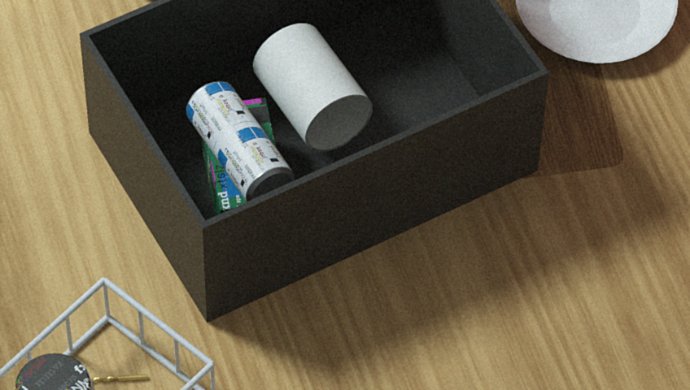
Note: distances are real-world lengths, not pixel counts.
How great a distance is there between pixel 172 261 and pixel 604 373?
1.442ft

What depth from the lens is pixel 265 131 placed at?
3043mm

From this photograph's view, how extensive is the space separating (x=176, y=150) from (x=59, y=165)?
4.69 inches

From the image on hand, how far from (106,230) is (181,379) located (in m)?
0.193

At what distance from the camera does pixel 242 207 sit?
2878mm

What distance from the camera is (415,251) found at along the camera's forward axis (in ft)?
10.028

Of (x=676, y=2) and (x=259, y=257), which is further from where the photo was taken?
(x=676, y=2)

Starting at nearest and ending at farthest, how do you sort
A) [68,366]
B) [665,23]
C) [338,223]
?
1. [68,366]
2. [338,223]
3. [665,23]

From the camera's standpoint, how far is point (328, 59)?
3048 mm

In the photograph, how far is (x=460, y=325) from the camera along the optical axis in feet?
9.872

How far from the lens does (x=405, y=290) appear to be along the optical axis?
3031mm

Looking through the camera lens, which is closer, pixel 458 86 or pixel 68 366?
pixel 68 366

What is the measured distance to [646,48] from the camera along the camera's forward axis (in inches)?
124.86

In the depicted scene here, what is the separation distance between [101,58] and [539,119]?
438 millimetres

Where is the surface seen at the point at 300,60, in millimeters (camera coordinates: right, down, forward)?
(-44, -134, 3043)

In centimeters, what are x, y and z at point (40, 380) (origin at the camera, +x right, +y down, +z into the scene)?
(-27.9, 17.0, 279.4)

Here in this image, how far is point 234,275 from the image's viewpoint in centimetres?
296.3
